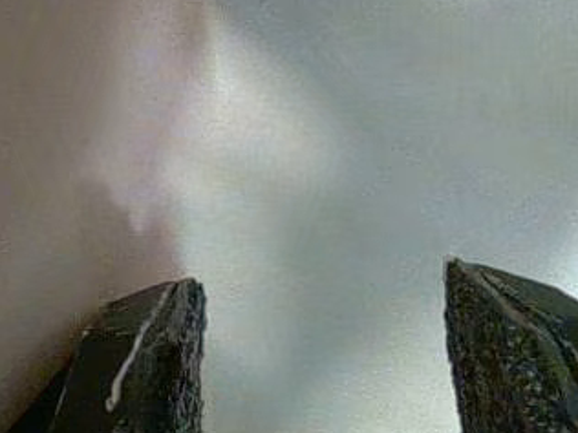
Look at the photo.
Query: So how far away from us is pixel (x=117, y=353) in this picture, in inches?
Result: Measured from the camera, pixel (x=117, y=353) is 3.0 in away.
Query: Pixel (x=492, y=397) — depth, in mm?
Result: Looking through the camera, pixel (x=492, y=397) is about 86 mm away.
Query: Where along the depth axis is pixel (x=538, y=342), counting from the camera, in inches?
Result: The z-distance from the camera to pixel (x=538, y=342) is 3.0 in.
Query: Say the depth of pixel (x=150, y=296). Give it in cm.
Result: The depth of pixel (x=150, y=296) is 8.9 cm.
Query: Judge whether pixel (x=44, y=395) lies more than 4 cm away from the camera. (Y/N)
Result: Y
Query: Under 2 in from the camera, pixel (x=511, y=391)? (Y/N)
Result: N
